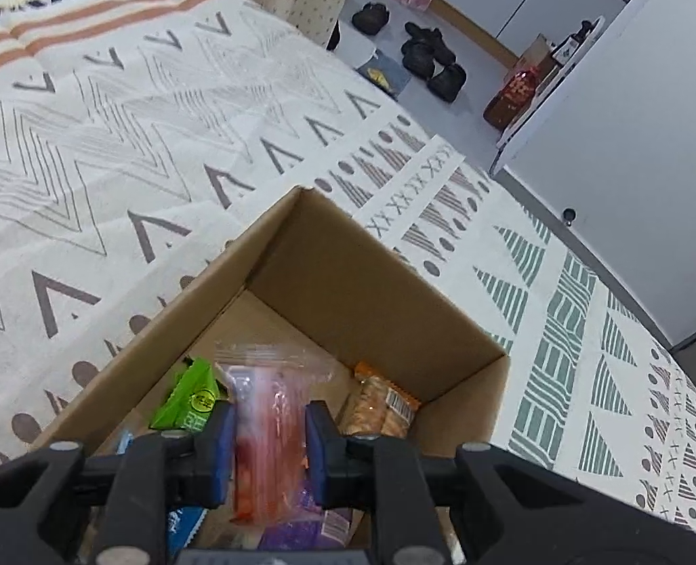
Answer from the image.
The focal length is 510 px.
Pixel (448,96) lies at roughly 171.8 centimeters from the camera.
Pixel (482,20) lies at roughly 230.5 centimeters from the camera.
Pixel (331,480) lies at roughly 9.7 centimeters from the camera.
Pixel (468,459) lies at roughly 9.1 centimeters from the camera.
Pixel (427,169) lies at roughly 53.9 centimeters from the camera.
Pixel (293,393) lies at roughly 14.1 centimeters from the camera.
